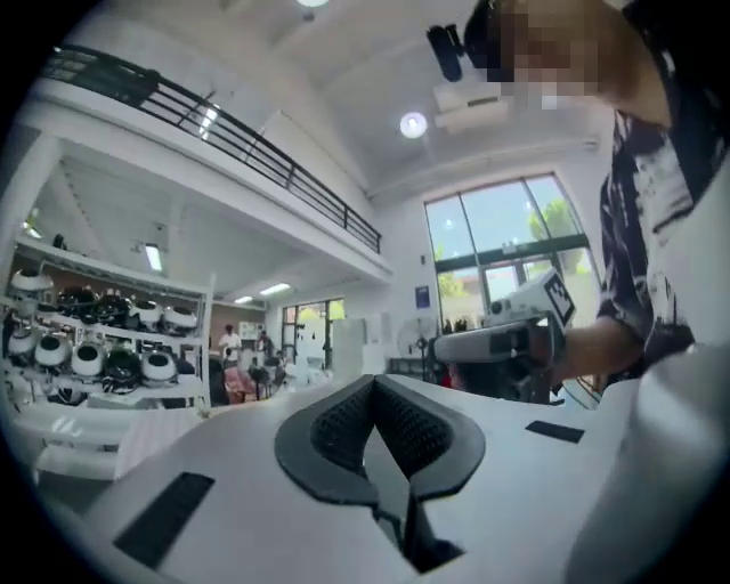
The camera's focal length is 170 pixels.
Is the spot at (521, 278) further back in the scene than the spot at (300, 204)?
Answer:
Yes.
How much distance separates the camera from the spot at (362, 259) (feet)? Number only.
Answer:
10.9
If I'm looking through this camera, how far away is the spot at (451, 203) (feet)? Number only.
Answer:
13.4
Estimate how far the spot at (451, 203) lies from the spot at (521, 278) in the physical scene. I need it in feet. Number only.
Answer:
8.5
Determine the distance from the spot at (475, 243) to the spot at (300, 204). I need it in feet. Number only.
Answer:
12.2
Depth to the spot at (486, 209), please. I need it in feet. Number only.
Answer:
11.7
